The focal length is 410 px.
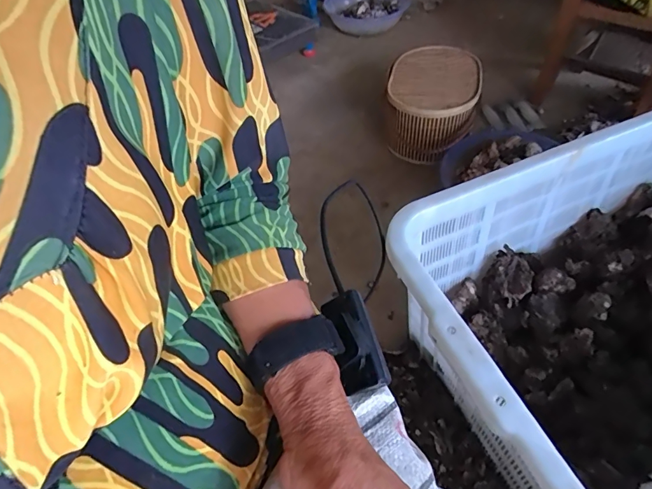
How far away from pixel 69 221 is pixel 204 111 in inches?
4.45

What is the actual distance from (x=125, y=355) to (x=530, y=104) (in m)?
1.264

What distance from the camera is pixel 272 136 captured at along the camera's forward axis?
0.290 meters

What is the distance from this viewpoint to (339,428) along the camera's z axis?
225 mm

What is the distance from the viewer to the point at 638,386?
1.920 feet

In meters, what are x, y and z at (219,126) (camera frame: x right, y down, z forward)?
(-0.064, -0.071, 0.250)

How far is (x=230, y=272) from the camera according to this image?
0.913 feet

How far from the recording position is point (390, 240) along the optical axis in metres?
0.518

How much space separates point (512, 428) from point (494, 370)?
0.054m

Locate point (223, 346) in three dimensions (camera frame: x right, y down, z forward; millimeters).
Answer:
(-64, 64, 261)

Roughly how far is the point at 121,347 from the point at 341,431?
4.84 inches

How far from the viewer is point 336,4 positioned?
153.7 cm

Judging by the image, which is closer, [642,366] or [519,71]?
[642,366]

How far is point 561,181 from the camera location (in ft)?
2.070

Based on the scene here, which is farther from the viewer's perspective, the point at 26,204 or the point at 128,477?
the point at 128,477

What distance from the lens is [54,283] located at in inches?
5.65

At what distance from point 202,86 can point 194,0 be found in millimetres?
43

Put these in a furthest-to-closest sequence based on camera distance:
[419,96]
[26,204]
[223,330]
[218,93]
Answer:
1. [419,96]
2. [223,330]
3. [218,93]
4. [26,204]

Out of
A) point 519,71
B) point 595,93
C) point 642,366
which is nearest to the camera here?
point 642,366

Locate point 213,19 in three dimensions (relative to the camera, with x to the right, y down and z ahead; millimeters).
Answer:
(-56, -112, 206)

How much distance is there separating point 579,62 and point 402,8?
2.323 ft

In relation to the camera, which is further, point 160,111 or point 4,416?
point 160,111

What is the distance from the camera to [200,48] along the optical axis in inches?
8.41
